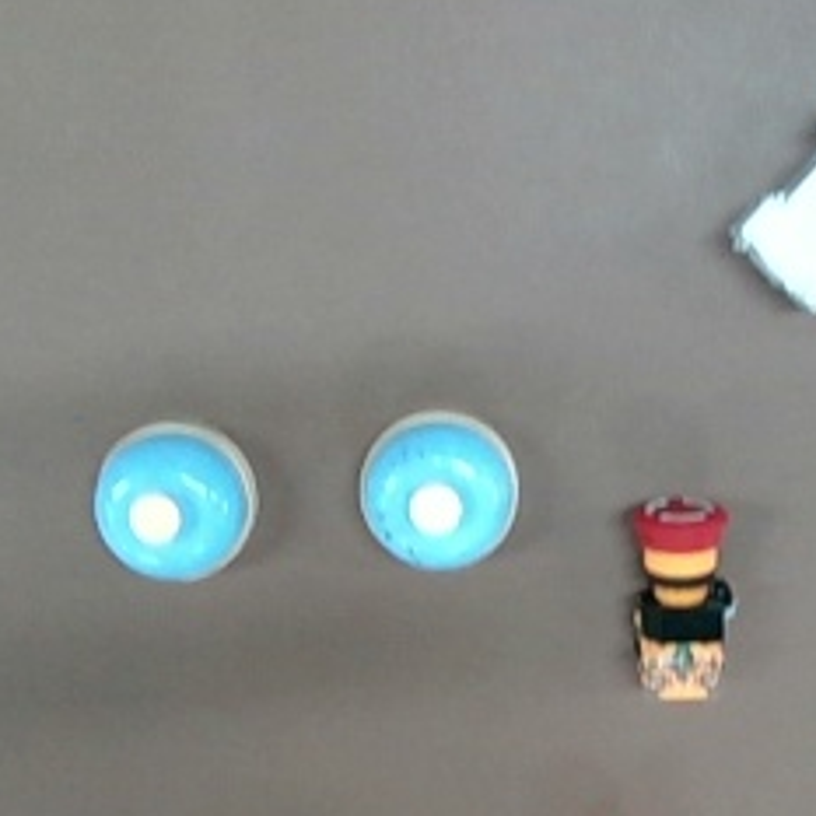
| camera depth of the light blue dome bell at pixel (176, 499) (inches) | 20.3 |
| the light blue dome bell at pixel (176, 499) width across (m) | 0.060 |
